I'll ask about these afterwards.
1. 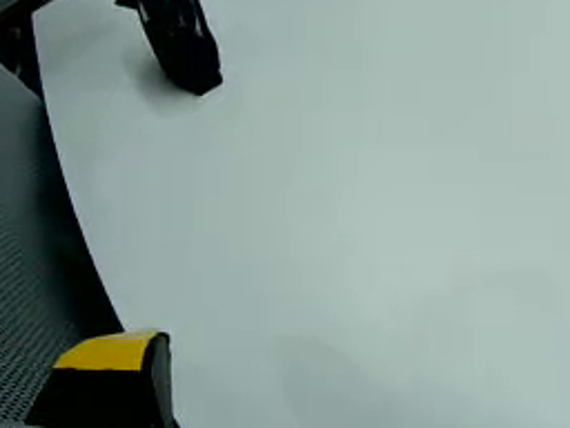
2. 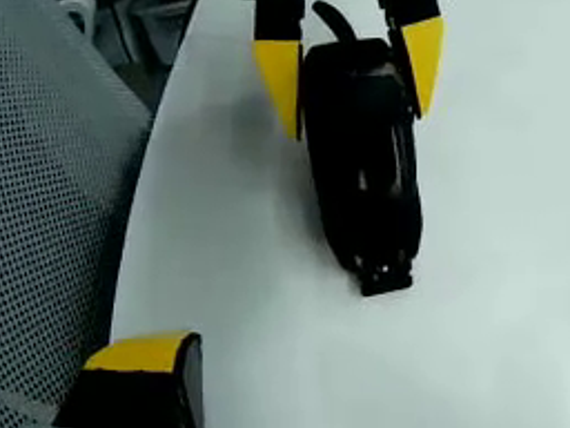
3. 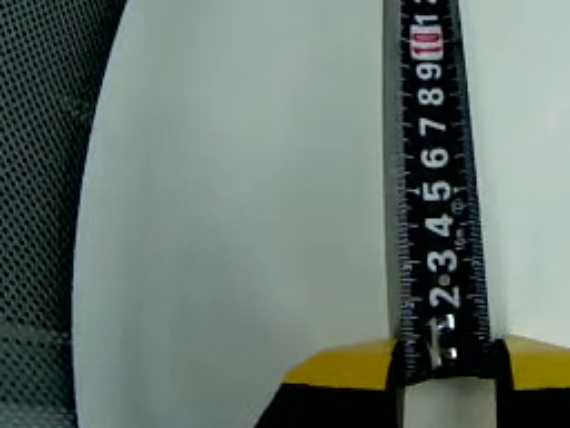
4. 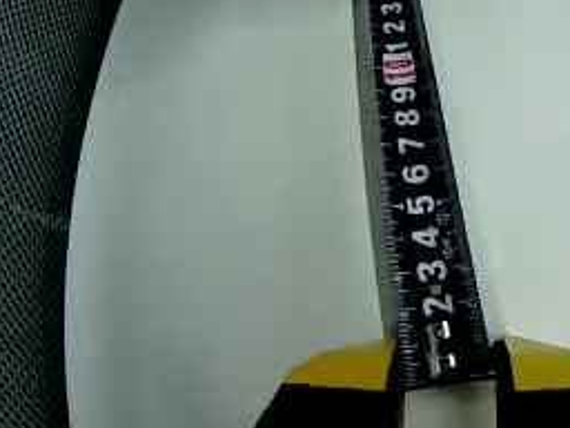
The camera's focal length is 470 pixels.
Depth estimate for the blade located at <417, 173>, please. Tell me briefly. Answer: Depth: 13.5 cm.
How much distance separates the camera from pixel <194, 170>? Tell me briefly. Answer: Roughly 17.6 cm from the viewpoint.
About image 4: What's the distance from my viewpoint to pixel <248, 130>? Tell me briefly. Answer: 17.5 cm or so.
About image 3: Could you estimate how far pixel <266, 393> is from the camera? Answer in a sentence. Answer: The depth is 14.5 cm.
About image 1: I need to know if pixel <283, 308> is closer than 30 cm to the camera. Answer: yep
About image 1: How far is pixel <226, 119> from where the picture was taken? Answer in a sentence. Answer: It's 35.2 cm away.
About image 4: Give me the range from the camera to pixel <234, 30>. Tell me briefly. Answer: 19.5 cm from the camera.
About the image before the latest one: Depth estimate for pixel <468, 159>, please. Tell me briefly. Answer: 12.6 cm from the camera.
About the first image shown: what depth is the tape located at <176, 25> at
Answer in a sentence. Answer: The tape located at <176, 25> sits about 34.4 cm away.
